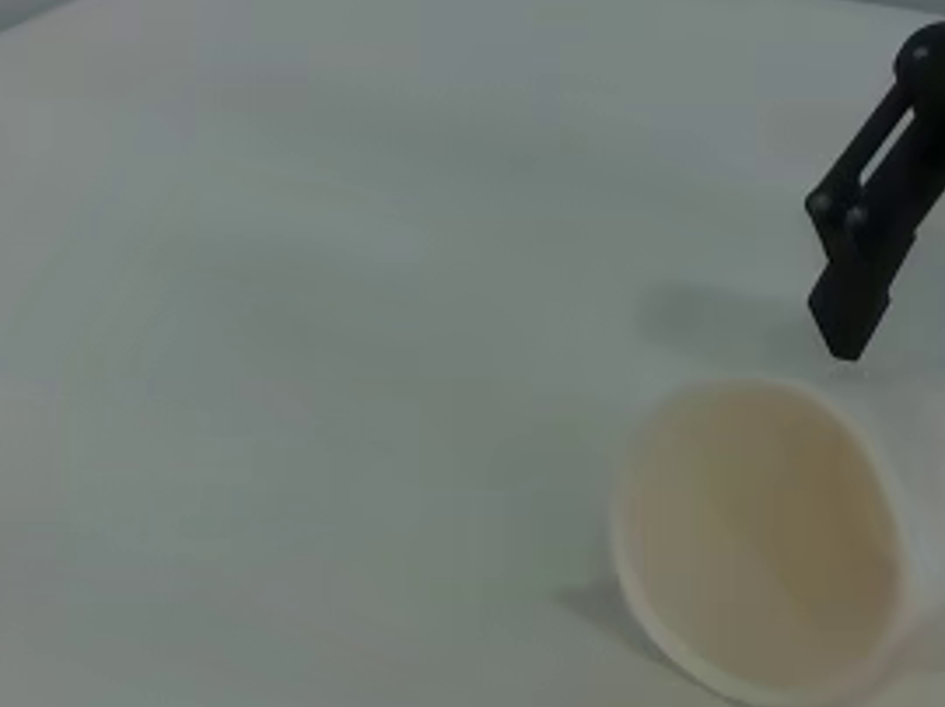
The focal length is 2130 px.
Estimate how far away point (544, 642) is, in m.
0.463
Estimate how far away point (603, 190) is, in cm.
70.9
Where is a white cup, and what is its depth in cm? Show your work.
Location: (796, 519)
Edge pixels: (827, 386), (827, 701)
Span in the image = 701 - 386 = 315 px
Actual span ~ 6.7 cm
Depth = focal length * actual span / span in the image = 2130 * 6.7 / 315 = 45.3 cm
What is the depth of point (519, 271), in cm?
64.3
